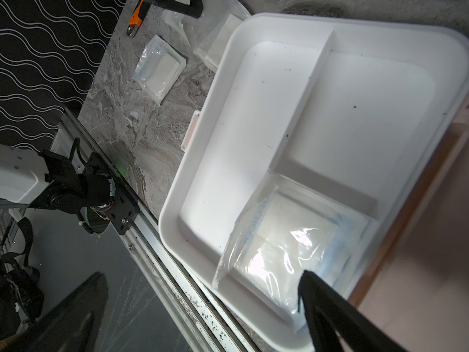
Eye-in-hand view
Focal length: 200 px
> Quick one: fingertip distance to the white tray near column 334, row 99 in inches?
6.2 inches.
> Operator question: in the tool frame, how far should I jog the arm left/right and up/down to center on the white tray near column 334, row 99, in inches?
Right by 4.0 inches, up by 2.6 inches.
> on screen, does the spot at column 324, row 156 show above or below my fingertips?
Above.
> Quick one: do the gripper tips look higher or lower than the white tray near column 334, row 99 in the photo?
Lower.
